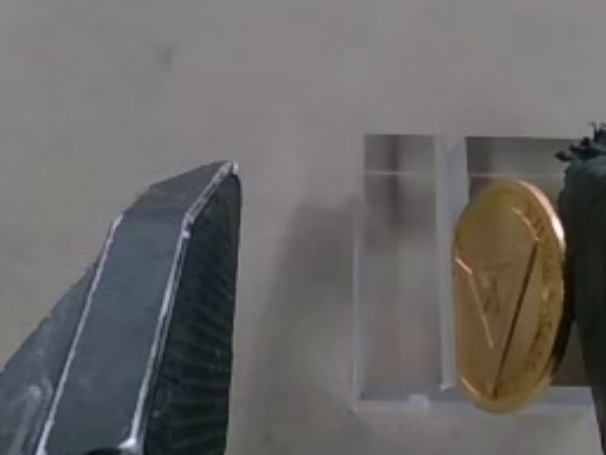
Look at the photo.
Q: longest dimension the gold coin
Report lengths in centimetres. Format: JSON
A: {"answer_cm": 2.4}
Q: Quick one: depth of the gold coin, in centimetres? Format: JSON
A: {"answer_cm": 9.7}
